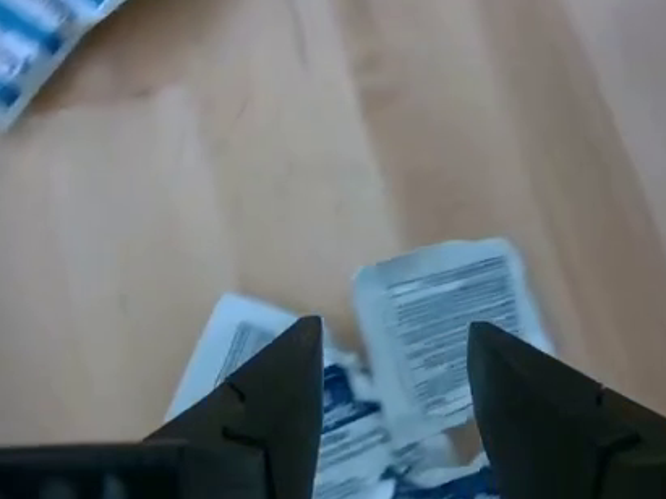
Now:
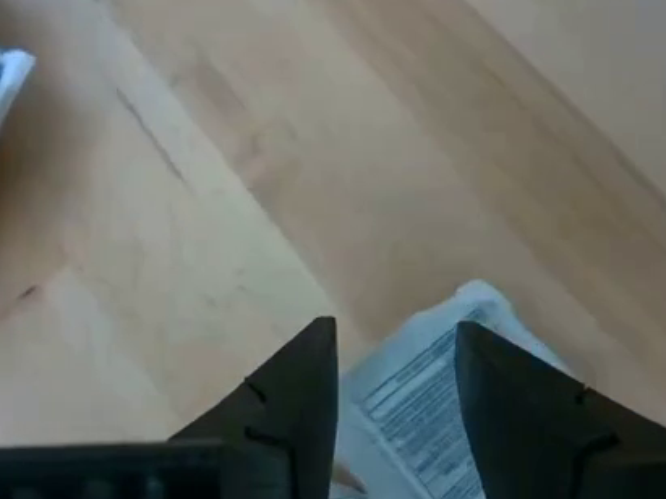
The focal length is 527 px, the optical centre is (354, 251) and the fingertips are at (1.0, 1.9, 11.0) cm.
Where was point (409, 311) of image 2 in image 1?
[444, 237]
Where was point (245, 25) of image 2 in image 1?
out of view
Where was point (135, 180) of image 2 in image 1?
[266, 44]
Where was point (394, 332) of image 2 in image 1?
[428, 245]
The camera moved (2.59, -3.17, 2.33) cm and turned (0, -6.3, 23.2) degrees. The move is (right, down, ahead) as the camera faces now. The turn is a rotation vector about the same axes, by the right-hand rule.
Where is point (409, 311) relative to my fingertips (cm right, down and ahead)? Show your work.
Same point in image 1: (444, 237)
Lens distortion: small
Without the rotation = (444, 237) rotated by (0, 6.3, -23.2) degrees = (490, 190)
Shift in y = 190 − 311 = -121 px
Pixels from centre = 190 − 251 = -61 px
Depth = (focal length × move down − pixels from centre × move ahead) ÷ shift = (527 × (-3.17) − (-61) × 2.33) ÷ (-121) = (-1670.59 − (-142.13)) ÷ (-121) = -1528.46 ÷ (-121) = 12.6 cm
Right of the camera = (x − centre x) × depth ÷ focal length = (409 − 354) × 12.6 ÷ 527 = 1.3 cm
Down from the camera = (y − centre y) × depth ÷ focal length = (311 − 251) × 12.6 ÷ 527 = 1.4 cm
Offset = (right, down, depth) − fingertips = (1.3, 1.4, 12.6) − (1.0, 1.9, 11.0) = (0.3, -0.5, 1.6) cm
Between the fingers? no
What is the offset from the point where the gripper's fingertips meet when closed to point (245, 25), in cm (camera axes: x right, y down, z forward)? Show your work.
Same point in image 1: out of view, so can't triangulate
Depth ≈ 14.4 cm
Right of the camera = (x − centre x) × depth ÷ focal length = (245 − 354) × 14.4 ÷ 527 = -3.0 cm
Down from the camera = (y − centre y) × depth ÷ focal length = (25 − 251) × 14.4 ÷ 527 = -6.2 cm
Offset = (right, down, depth) − fingertips = (-3.0, -6.2, 14.4) − (1.0, 1.9, 11.0) = (-4.0, -8.1, 3.4) cm
Between the fingers? no
